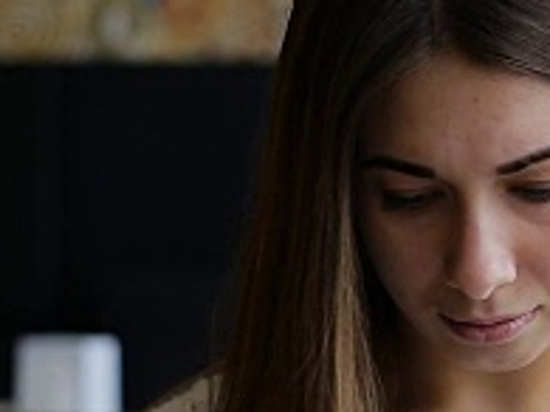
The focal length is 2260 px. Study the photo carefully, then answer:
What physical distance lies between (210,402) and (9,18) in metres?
3.65

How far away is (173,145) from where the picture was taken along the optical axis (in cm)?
499

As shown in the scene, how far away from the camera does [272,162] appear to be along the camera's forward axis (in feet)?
4.62

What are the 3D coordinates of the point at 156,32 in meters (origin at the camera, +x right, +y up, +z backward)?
(-0.26, 0.38, -5.01)

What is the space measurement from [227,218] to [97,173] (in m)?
0.30

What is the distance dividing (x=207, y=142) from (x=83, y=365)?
131 cm

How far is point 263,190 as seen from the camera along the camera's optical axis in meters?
1.42

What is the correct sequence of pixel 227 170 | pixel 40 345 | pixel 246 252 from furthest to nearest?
1. pixel 227 170
2. pixel 40 345
3. pixel 246 252

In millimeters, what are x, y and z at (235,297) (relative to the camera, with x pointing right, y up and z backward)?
(-25, -59, -1471)

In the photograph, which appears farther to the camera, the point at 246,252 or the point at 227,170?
the point at 227,170

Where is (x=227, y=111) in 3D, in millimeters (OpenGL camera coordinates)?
(-103, 205, -4976)

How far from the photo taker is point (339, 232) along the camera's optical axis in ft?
4.52

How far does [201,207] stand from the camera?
196 inches

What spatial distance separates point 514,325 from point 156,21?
370cm

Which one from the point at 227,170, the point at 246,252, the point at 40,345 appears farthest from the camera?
the point at 227,170

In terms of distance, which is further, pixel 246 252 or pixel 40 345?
pixel 40 345

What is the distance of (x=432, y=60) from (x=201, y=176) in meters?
3.66

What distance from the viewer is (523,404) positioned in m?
1.49

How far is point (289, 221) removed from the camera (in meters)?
1.40

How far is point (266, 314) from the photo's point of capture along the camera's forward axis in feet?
4.69

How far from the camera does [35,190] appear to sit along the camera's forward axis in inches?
198

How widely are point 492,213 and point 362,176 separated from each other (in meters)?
0.09
